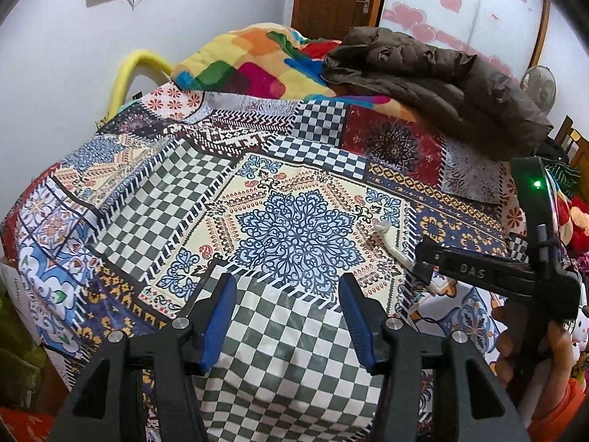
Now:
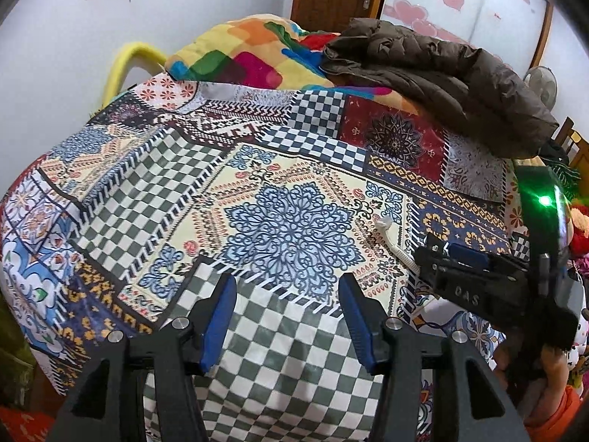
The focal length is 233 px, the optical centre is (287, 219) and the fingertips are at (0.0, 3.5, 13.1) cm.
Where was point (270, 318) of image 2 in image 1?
[279, 314]
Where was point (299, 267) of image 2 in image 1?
[305, 267]
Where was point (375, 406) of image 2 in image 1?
[376, 397]
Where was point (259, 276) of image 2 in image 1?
[269, 276]
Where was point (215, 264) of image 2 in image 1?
[229, 266]
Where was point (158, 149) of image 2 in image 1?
[170, 159]
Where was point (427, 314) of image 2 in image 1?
[424, 310]
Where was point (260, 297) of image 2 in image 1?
[271, 295]
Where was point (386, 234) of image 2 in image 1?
[385, 237]
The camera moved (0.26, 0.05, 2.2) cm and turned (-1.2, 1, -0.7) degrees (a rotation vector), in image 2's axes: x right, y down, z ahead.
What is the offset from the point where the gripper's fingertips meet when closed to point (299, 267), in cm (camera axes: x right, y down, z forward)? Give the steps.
Match in image 1: (305, 267)
Lens distortion: small
With the camera's turn undone = (305, 267) rotated by (1.2, -1, 0.7) degrees = (300, 262)
Disparity in y = 262 - 267 = -5 px, too small to triangulate
Estimated depth ≈ 19.9 cm
Right of the camera = (x - centre x) · depth / focal length = (299 - 287) · 19.9 / 233 = 1.0 cm
Down from the camera = (y - centre y) · depth / focal length = (267 - 219) · 19.9 / 233 = 4.1 cm
From the fingertips = (right, down, depth) - fingertips = (1.0, 4.1, 19.9) - (0.0, 3.5, 13.1) = (1.0, 0.6, 6.8) cm
Between the fingers? no
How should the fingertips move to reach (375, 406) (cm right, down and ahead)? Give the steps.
Match in image 1: (376, 397)
Lens distortion: too large to triangulate
Estimated depth ≈ 12.9 cm
Right of the camera ≈ 6.9 cm
Down from the camera ≈ 14.6 cm
From the fingertips = (right, down, depth) - fingertips = (6.9, 14.6, 12.9) - (0.0, 3.5, 13.1) = (6.9, 11.1, -0.2) cm
Between the fingers? no
